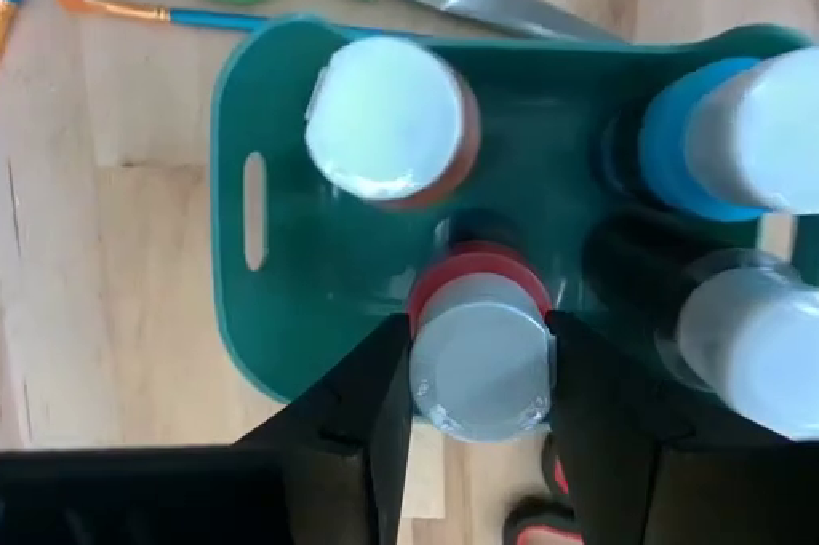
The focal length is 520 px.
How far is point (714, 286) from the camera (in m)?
0.101
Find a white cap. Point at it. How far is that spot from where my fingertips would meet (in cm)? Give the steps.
Where the fingertips would meet: at (487, 340), depth: about 10.9 cm
White cap: at (384, 130), depth: about 8.7 cm
Ahead = object depth - fingertip depth = 8.7 - 10.9 = -2.2 cm
Right of the fingertips: about -1.9 cm
Down from the fingertips: about -3.9 cm
Straight-line distance = sqrt(ahead^2 + right^2 + down^2) = sqrt((-2.2)^2 + (-1.9)^2 + (-3.9)^2) = 4.9 cm
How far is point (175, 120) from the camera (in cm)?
19.0
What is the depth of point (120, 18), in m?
0.186
